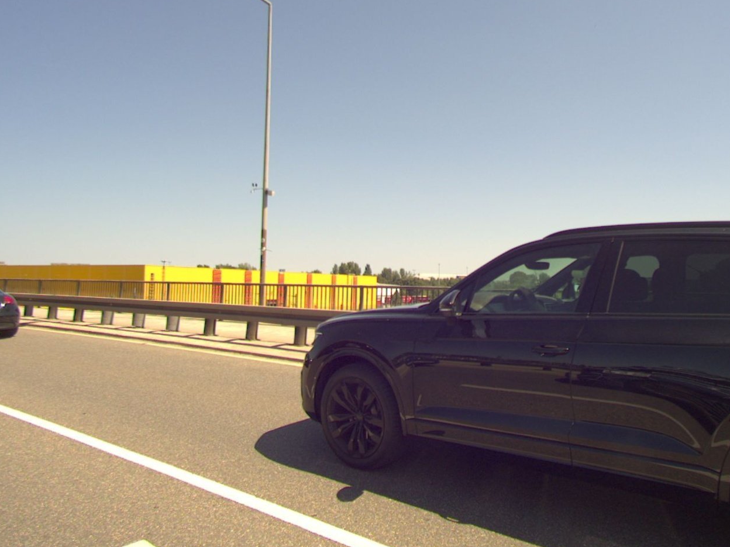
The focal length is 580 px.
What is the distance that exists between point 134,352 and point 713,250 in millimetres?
9632

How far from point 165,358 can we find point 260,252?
238 inches

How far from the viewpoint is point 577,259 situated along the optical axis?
339 centimetres

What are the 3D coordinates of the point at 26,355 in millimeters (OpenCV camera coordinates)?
(-5701, 1330, 10310)

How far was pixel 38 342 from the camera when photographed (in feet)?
40.2

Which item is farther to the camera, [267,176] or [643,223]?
[267,176]

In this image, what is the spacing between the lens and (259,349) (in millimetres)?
10173

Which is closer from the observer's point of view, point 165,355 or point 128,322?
point 165,355

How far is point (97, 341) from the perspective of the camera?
12301 mm

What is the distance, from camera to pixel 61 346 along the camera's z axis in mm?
11571

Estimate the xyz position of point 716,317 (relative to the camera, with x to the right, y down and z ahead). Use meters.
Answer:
(1.70, 0.20, 2.72)

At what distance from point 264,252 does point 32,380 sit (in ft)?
26.0

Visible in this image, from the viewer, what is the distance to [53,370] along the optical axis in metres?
8.76

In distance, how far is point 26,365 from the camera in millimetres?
9278

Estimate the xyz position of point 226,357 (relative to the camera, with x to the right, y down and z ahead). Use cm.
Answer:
(-229, 135, 993)

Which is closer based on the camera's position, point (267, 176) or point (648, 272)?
point (648, 272)

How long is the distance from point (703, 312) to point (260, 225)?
531 inches

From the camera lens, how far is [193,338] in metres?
11.9

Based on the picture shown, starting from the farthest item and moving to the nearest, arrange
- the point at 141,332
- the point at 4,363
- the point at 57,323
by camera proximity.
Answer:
the point at 57,323, the point at 141,332, the point at 4,363

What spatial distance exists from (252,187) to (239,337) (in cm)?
516

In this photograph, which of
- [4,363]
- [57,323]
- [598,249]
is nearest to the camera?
[598,249]

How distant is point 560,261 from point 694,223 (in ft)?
2.52

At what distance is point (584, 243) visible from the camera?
348cm
